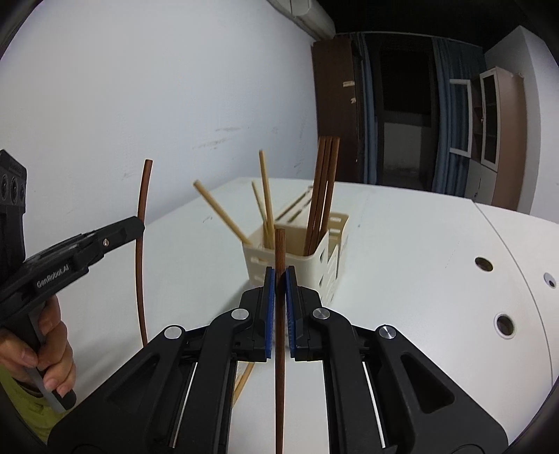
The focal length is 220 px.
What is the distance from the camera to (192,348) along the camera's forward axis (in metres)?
0.060

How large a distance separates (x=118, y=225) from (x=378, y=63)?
10.736 ft

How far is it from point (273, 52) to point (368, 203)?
4.334 ft

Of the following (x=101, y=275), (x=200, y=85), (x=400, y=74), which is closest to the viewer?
(x=101, y=275)

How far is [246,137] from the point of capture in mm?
1179

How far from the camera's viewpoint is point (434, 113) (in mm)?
2010

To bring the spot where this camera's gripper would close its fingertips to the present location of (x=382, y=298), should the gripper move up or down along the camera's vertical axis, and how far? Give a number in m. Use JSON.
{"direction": "down", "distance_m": 0.099}

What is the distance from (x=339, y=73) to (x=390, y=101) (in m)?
1.242

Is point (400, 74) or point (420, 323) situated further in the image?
point (400, 74)

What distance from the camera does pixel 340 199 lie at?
74.0 centimetres

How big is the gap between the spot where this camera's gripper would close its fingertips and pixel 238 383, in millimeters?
200

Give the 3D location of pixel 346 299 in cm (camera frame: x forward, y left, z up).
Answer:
(33.6, -11.5, -13.5)

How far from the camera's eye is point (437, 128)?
2.070 meters

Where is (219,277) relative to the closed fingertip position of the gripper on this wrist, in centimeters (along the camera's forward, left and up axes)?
(28.7, 12.5, -8.0)

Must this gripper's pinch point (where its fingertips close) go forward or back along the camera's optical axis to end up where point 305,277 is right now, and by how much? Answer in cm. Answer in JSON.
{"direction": "forward", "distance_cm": 7.0}

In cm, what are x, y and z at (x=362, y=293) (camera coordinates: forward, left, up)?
(34.3, -14.8, -12.9)

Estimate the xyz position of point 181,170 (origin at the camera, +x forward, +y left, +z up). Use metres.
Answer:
(0.847, 0.427, 0.218)

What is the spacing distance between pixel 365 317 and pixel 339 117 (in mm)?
2072

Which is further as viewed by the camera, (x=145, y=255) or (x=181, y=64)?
(x=181, y=64)

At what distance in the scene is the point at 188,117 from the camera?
2.662ft

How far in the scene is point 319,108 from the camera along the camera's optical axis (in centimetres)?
197.4

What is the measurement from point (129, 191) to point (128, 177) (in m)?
0.052

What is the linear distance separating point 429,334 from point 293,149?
167.0 cm

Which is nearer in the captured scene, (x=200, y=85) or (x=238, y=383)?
(x=238, y=383)

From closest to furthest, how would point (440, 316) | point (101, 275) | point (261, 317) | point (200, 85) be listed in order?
point (261, 317)
point (440, 316)
point (101, 275)
point (200, 85)

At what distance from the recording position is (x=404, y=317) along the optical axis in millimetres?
278

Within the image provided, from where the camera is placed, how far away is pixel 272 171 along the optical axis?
148.9cm
